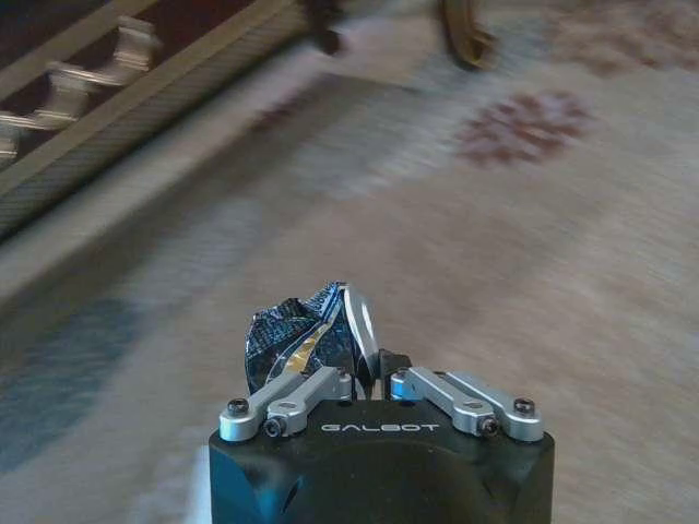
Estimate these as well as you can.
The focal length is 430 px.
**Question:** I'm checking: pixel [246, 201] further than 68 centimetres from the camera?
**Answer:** Yes

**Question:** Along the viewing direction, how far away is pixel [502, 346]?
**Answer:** ~43.9 centimetres

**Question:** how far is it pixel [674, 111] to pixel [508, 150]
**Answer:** ~20.9 centimetres

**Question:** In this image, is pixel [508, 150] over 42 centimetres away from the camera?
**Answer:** Yes

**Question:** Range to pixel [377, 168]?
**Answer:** ~79.7 centimetres

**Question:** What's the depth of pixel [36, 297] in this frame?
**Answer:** ~112.6 centimetres

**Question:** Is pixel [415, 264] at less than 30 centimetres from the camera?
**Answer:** No

